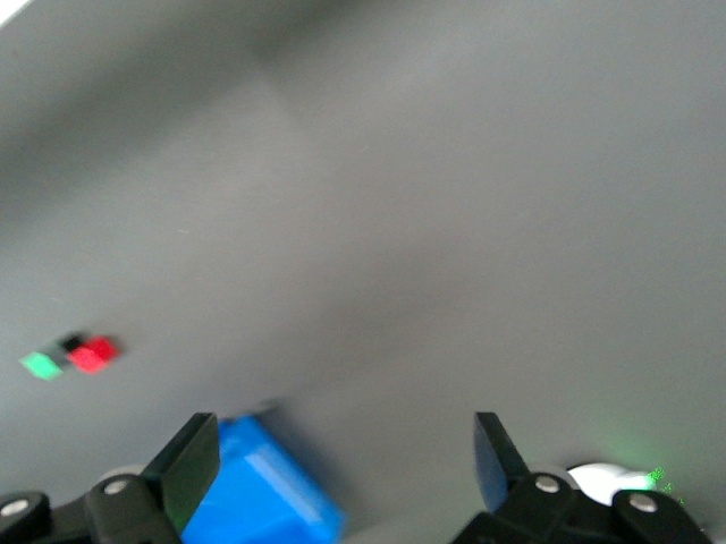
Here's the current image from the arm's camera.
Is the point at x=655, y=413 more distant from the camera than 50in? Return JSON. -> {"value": false}
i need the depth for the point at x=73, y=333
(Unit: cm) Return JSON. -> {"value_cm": 65.5}
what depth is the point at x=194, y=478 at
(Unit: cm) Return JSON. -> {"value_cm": 13.1}
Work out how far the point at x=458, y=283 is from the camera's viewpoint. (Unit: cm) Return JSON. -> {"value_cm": 59.6}
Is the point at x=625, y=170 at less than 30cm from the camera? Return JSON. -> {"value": false}
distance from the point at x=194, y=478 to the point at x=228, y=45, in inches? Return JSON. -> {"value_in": 20.1}
